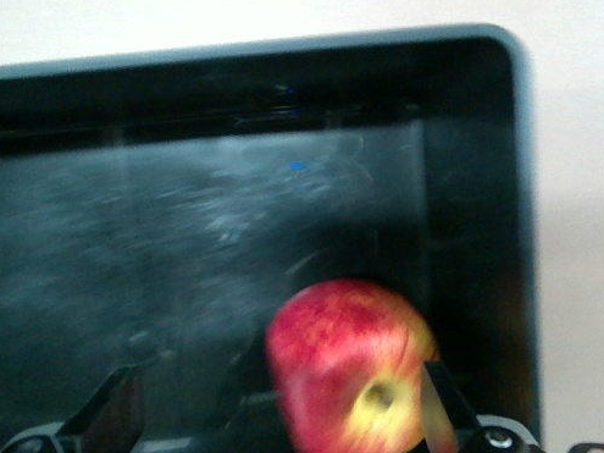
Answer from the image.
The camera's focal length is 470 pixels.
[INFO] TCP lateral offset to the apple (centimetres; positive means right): 2.4
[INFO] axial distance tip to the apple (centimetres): 1.7
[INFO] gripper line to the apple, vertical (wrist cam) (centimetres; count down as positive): -0.3
